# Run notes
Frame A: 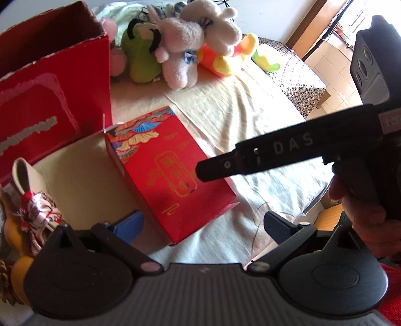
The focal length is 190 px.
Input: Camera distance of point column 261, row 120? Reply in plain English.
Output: Around 31cm.
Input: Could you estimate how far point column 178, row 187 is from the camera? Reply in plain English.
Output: About 16cm.
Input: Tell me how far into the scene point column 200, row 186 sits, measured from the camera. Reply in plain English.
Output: 16cm from the camera.
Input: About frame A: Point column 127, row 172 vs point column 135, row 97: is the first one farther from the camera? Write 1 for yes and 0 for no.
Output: 0
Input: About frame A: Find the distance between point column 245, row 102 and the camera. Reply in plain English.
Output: Approximately 32cm.
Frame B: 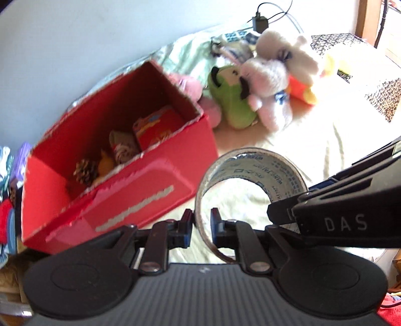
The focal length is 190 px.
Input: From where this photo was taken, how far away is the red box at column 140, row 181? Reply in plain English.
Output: The red box at column 140, row 181 sits about 19cm away.
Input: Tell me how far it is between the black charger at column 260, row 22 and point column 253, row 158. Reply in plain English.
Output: 46cm or so.
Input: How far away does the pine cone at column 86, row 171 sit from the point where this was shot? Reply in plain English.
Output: 31cm.
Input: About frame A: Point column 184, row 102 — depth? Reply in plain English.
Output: Estimated at 27cm.
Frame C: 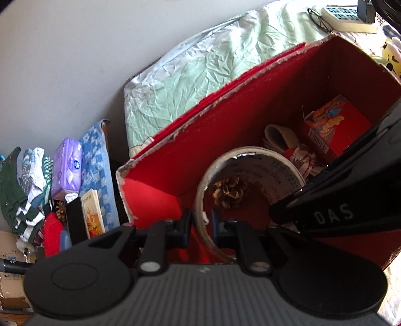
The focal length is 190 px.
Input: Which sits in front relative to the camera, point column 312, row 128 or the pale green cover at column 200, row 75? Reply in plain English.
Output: Point column 312, row 128, by the look of it.
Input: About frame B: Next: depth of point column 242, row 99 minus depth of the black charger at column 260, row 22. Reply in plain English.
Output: Close to -11cm.
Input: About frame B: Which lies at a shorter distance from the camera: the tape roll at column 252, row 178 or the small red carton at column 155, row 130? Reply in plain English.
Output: Closer: the tape roll
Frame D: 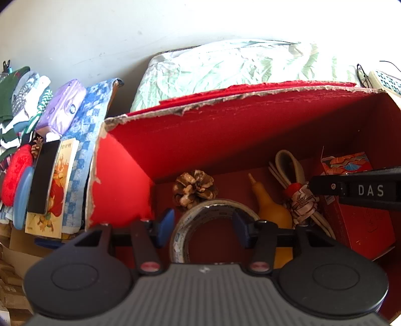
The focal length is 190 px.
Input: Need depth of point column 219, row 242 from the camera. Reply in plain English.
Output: The camera is 20cm from point column 219, row 242.
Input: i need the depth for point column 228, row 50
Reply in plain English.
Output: I'd estimate 39cm.
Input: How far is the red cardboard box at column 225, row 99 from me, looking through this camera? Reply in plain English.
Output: Depth: 13cm.
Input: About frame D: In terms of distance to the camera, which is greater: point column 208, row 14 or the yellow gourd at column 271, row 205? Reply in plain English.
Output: Point column 208, row 14 is deeper.
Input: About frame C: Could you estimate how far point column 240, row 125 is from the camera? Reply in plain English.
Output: Depth: 20cm.
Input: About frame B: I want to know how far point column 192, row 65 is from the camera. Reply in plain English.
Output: Point column 192, row 65 sits about 44cm away.
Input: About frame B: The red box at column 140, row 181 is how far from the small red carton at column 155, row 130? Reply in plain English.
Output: Around 11cm.
